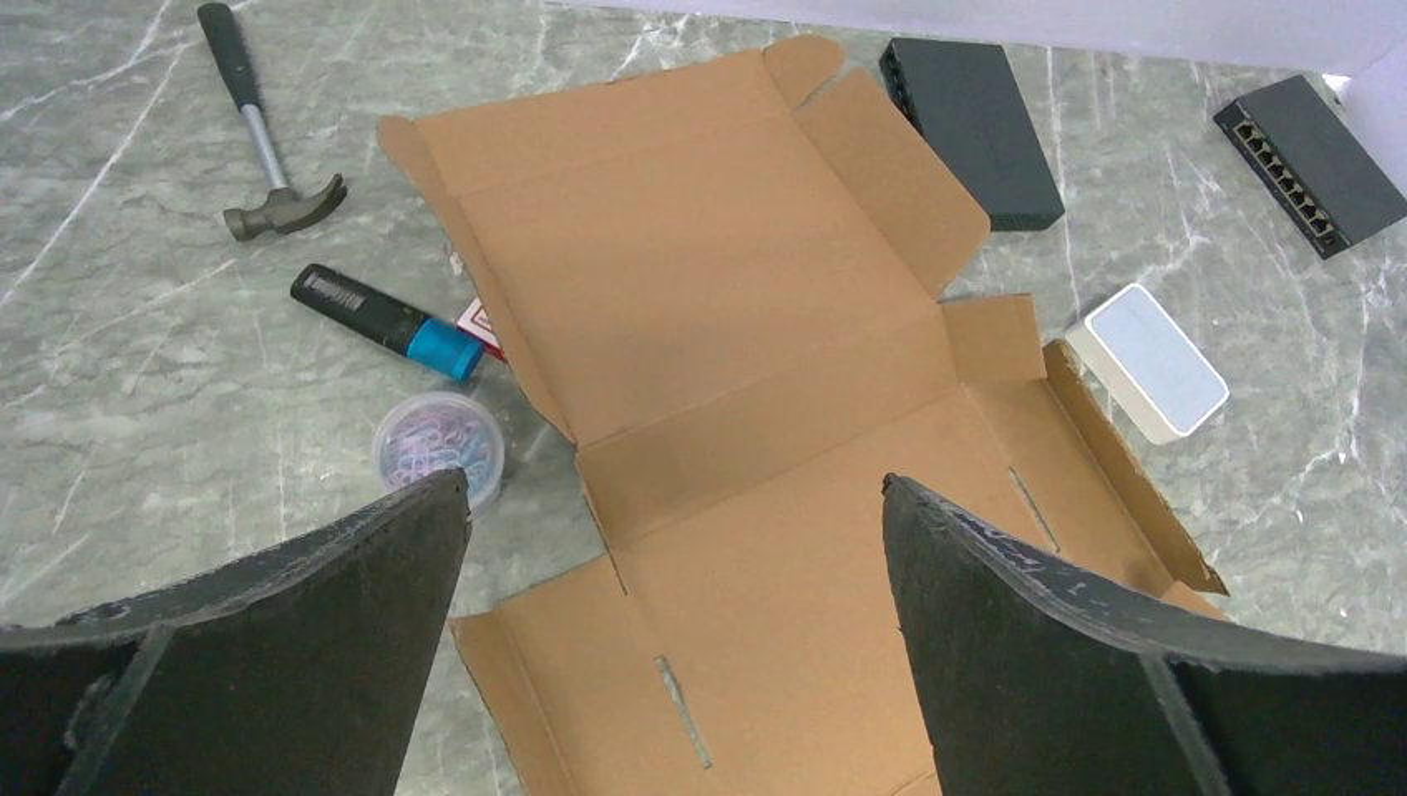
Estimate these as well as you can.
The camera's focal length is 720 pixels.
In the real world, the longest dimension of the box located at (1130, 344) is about 10 centimeters.
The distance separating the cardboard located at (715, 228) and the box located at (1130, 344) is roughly 30 centimeters.
